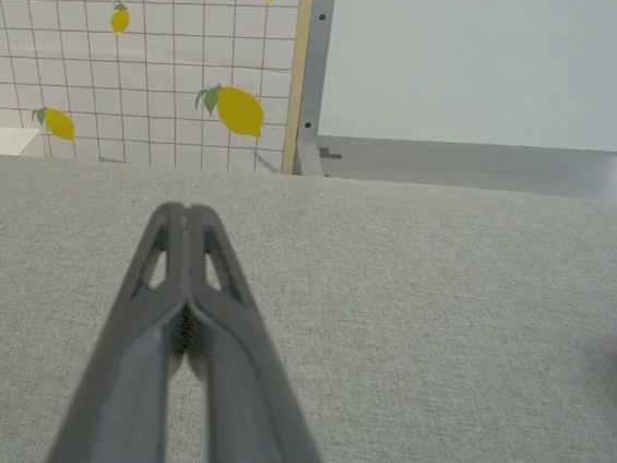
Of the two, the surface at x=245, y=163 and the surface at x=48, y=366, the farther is the surface at x=245, y=163.
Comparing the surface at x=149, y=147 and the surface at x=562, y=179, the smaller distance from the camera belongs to the surface at x=149, y=147.
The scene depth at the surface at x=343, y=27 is 102.9 centimetres.
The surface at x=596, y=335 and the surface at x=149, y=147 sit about 77.7 centimetres from each other.
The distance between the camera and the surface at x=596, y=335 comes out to 34.0 centimetres.
